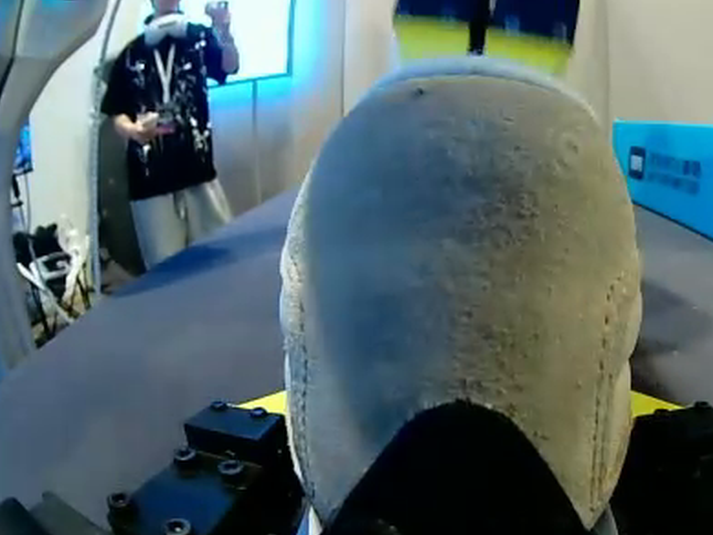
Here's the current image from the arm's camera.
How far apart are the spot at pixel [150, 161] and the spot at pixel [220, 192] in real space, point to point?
Approximately 372 mm.
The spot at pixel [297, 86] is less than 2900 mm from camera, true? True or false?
True.
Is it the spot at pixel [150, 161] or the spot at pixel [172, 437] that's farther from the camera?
The spot at pixel [150, 161].
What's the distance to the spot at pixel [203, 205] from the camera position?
Approximately 1444 mm.
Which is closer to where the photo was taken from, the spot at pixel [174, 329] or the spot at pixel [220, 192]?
The spot at pixel [174, 329].
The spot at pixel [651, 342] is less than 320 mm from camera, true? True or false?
True.
